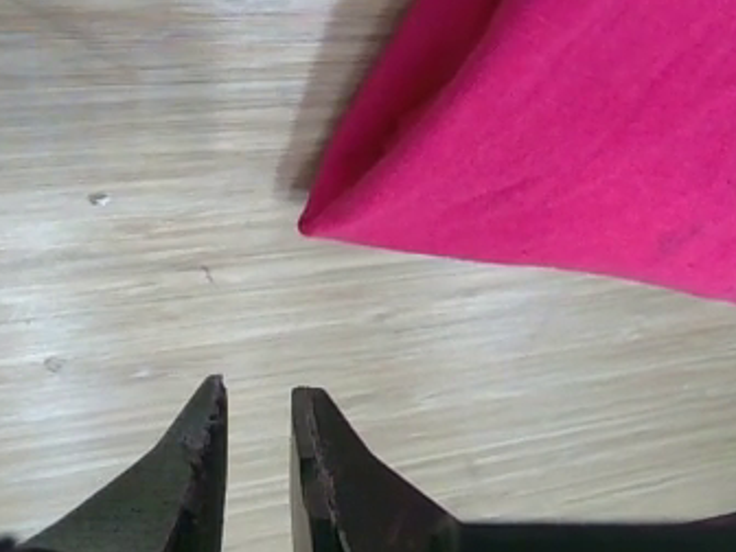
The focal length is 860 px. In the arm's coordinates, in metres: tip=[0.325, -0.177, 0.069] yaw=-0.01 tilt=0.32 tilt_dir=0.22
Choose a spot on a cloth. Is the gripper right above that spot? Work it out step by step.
Cloth: at (682, 64)
Spot straight below the gripper: (181, 194)
Gap right in the image ≈ 0.096 m
Gap up in the image ≈ 0.031 m
Image right, in the arm's axes = (cos(yaw), sin(yaw)) = (cos(-0.01), sin(-0.01)) = (1.000, -0.010)
Image up, in the arm's axes = (-sin(yaw), cos(yaw)) = (0.010, 1.000)
Move = gap right * image right + gap up * image up = 0.096 * (1.000, -0.010) + 0.031 * (0.010, 1.000) = (0.096, 0.030) m
Goal = tip + move = (0.325, -0.177) + (0.096, 0.030) = (0.421, -0.147) m
Distance to move = sqrt(0.096^2 + 0.030^2) = 0.101 m
Lined up (within 0.02 m)? 0.101 >= 0.02, so no
